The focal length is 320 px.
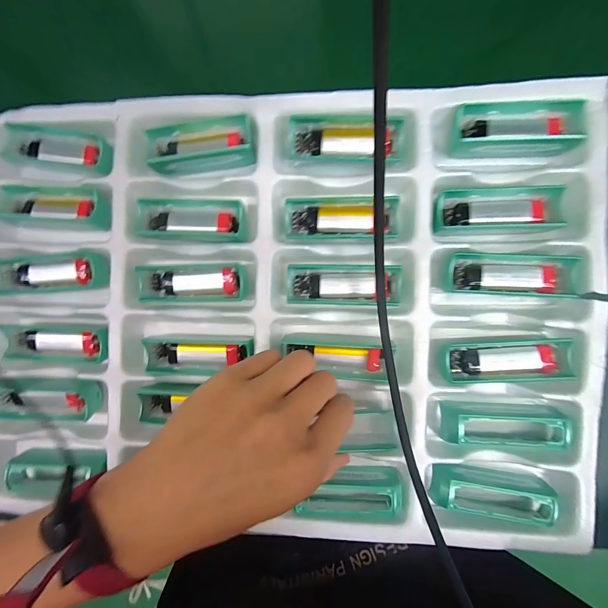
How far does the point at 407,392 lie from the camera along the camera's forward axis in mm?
218

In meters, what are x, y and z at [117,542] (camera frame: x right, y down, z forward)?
(-0.085, 0.109, 0.136)

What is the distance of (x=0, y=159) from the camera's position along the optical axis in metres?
0.256

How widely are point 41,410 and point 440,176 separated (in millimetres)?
341

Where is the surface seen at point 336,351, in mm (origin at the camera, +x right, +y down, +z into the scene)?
(23, 35, 227)

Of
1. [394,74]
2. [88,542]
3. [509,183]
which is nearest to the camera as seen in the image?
[88,542]

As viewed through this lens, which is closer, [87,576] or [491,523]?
[87,576]

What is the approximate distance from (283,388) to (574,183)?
0.236 metres

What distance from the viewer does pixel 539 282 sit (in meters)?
0.216

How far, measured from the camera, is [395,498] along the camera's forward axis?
0.686 ft

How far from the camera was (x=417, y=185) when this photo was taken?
0.740 ft

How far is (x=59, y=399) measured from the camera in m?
0.238

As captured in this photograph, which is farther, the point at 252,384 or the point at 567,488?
the point at 567,488

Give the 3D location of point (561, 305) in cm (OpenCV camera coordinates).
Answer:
(18.0, 0.2, 22.2)

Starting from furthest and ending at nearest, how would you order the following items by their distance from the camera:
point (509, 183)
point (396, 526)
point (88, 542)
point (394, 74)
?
point (394, 74) → point (509, 183) → point (396, 526) → point (88, 542)

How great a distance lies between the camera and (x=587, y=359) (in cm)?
20.8

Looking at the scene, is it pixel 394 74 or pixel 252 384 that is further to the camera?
pixel 394 74

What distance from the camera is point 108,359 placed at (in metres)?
0.235

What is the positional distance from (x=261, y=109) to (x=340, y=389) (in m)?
0.209

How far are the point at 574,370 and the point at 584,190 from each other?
0.393 ft

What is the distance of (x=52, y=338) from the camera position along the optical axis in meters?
0.244

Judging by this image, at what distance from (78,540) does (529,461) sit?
268 millimetres

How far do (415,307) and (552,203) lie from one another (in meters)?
0.114
